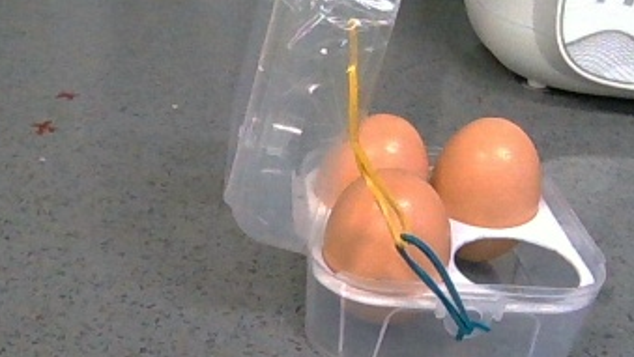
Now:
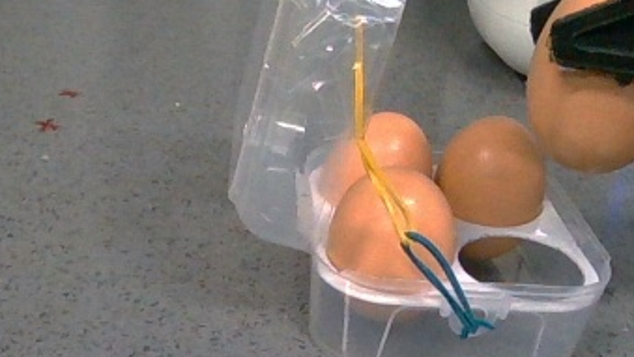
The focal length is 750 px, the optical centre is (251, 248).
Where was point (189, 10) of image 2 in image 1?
[187, 11]
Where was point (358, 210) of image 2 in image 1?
[353, 212]
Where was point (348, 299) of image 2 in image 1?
[344, 301]
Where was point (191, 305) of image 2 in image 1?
[188, 307]
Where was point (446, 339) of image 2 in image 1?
[441, 340]
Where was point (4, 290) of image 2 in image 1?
[1, 292]
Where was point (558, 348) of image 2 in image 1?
[553, 349]
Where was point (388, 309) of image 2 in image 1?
[383, 311]
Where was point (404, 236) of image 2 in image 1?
[399, 238]
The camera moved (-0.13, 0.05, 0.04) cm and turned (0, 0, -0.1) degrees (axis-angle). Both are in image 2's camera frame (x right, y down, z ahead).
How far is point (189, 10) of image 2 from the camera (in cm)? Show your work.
Match in image 1: (187, 11)
Lens distortion: small
With the camera's turn undone = (187, 11) rotated by (0, 0, 0.1) degrees = (187, 11)
Disparity in x = 187 - 189 = -2 px, too small to triangulate
Estimated depth ≈ 62.6 cm
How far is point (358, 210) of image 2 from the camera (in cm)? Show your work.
Match in image 1: (353, 212)
Lens distortion: small
With the camera's turn undone = (353, 212) rotated by (0, 0, 0.1) degrees = (353, 212)
Disparity in x = 353 - 358 = -5 px, too small to triangulate
Estimated depth ≈ 23.8 cm
